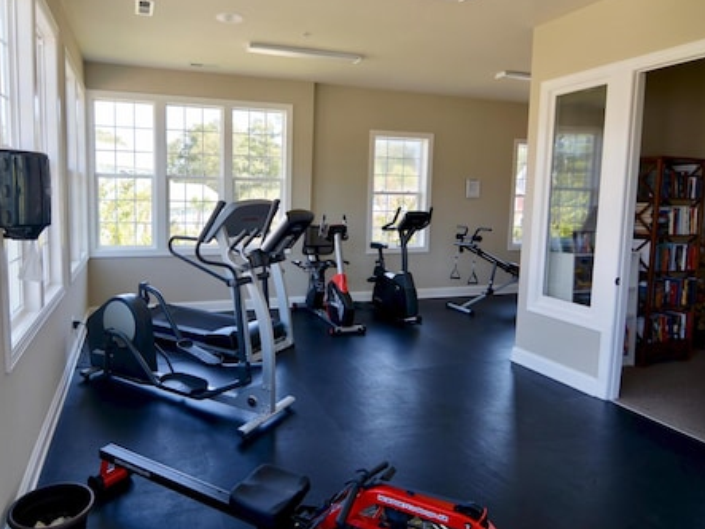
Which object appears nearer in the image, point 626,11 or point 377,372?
point 626,11

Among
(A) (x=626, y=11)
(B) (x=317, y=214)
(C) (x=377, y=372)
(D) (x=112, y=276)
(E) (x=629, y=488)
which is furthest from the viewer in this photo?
(B) (x=317, y=214)

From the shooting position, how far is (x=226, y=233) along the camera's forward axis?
329 centimetres

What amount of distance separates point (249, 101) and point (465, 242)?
3.69 m

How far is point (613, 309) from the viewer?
12.8 ft

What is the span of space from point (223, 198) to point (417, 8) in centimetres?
329

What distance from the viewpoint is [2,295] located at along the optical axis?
1842mm

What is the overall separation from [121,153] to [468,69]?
13.6 ft

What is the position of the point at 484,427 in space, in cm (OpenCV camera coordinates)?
(84, 106, 343)

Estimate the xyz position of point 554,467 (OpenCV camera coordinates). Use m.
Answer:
(1.10, 1.12, 2.99)

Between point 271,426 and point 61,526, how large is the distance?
1564 mm

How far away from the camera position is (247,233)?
3.34m

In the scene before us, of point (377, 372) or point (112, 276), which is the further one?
point (112, 276)

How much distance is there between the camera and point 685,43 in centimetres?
333

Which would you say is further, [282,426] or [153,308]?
[153,308]

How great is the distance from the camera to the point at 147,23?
4014mm

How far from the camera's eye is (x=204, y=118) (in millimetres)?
5952

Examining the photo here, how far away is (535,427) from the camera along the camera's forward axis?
3482 millimetres

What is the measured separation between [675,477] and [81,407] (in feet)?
11.9

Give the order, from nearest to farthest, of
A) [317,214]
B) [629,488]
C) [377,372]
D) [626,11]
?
[629,488] < [626,11] < [377,372] < [317,214]

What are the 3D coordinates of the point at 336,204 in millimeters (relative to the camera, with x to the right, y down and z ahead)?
(-245, -831, 6881)

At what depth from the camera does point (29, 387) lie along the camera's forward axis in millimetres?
2405

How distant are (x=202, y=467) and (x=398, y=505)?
4.60 ft
